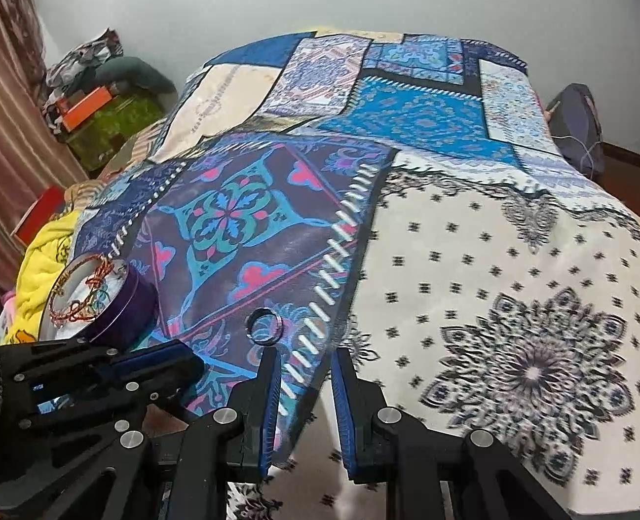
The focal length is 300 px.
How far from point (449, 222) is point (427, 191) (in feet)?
0.090

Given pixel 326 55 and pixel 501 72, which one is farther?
pixel 326 55

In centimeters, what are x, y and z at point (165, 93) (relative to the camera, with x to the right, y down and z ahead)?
(-87.8, -99.6, 142.1)

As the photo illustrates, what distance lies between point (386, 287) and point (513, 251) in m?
0.086

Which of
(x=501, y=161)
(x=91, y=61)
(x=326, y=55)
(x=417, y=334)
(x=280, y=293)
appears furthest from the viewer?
(x=91, y=61)

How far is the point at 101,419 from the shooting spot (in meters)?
0.093

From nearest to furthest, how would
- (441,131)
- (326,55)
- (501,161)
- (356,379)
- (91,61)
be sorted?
(356,379), (501,161), (441,131), (326,55), (91,61)

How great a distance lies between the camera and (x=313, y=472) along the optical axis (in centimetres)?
11.6

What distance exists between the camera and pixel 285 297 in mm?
183

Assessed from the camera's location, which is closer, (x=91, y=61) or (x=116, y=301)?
(x=116, y=301)

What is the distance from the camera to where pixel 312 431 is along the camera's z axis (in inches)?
5.15

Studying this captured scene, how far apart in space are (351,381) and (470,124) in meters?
0.448

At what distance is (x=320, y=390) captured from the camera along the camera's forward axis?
14.8 centimetres

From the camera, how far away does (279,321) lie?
7.01 inches

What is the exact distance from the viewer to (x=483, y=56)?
0.453m

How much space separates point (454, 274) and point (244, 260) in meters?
0.133

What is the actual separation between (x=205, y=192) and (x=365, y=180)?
135 mm

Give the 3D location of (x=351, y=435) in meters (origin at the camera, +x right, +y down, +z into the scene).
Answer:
(0.009, 0.046, 0.070)

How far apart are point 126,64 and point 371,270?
1727 millimetres

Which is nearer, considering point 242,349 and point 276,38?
point 242,349

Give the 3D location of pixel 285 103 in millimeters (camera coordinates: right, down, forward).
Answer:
(-58, -282, 495)

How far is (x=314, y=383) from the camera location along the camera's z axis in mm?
151

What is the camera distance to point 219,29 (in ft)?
3.669
